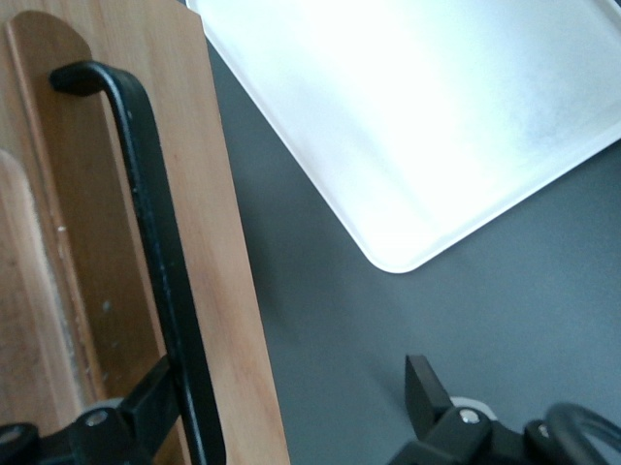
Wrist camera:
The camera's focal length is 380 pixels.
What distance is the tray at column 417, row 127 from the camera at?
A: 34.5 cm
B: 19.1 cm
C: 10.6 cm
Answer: A: 34.5 cm
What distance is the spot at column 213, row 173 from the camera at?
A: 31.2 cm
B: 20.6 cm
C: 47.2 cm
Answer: B: 20.6 cm
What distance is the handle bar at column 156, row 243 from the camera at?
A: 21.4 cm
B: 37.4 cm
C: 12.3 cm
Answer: C: 12.3 cm
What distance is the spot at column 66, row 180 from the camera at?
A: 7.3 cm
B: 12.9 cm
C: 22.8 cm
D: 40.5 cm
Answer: B: 12.9 cm
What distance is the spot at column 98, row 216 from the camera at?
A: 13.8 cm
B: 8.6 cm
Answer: A: 13.8 cm
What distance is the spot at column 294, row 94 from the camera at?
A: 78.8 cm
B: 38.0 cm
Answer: B: 38.0 cm
